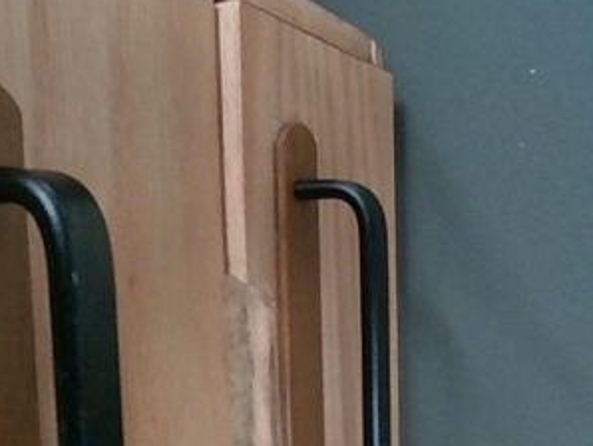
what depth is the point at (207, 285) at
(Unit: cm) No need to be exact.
25 centimeters.

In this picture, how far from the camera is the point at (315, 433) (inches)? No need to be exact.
12 inches.

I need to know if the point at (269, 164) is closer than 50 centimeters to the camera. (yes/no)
Yes.

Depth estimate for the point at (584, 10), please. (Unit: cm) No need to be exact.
37 centimeters.

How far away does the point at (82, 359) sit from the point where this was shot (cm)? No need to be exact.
14 centimeters.

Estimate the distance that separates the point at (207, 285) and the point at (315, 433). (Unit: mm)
86 millimeters.

